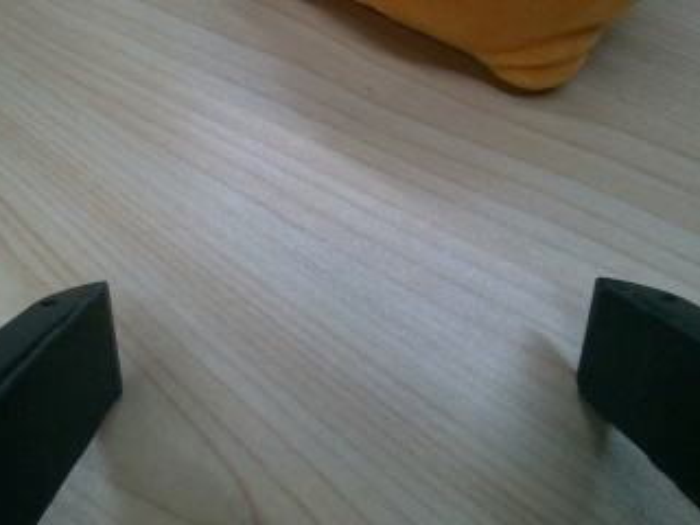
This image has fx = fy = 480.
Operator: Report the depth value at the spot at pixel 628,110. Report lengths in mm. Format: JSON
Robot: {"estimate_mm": 138}
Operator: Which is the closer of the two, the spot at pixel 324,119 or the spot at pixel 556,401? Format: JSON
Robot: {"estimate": "spot at pixel 556,401"}
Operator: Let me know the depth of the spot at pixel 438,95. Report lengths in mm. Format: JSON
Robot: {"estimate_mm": 135}
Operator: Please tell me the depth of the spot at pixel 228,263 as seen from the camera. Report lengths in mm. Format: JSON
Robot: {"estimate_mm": 106}
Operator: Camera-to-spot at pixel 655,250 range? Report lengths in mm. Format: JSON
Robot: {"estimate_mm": 117}
